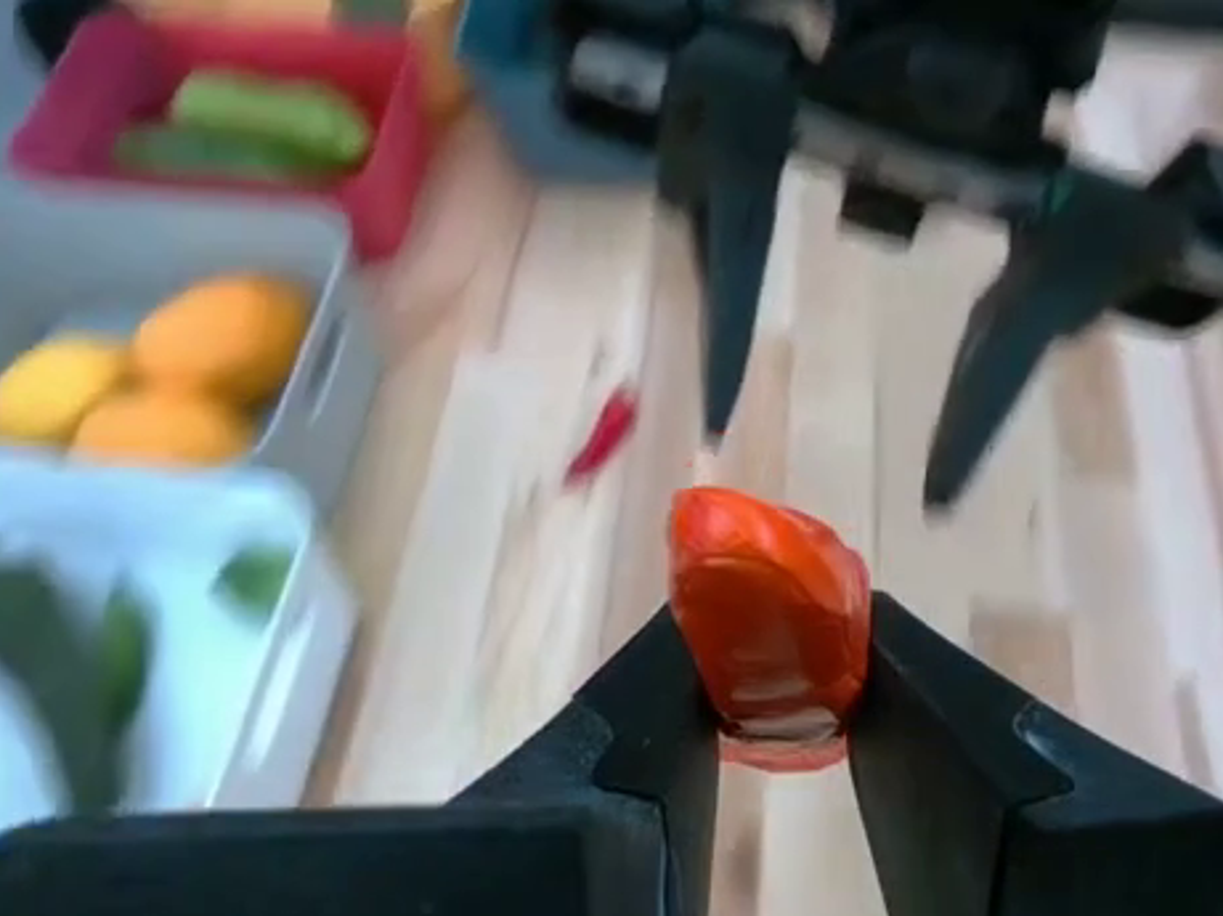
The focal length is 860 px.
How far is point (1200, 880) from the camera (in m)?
0.04
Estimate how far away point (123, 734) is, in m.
0.34
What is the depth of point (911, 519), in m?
0.41
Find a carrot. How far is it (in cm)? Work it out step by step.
Pixel: (768, 638)
Edge pixels: (680, 629), (868, 629)
Apparent size = 868 - 680 = 188 px
Actual size: about 1.9 cm
Depth = focal length * actual size / apparent size = 860 * 1.9 / 188 = 8.7 cm
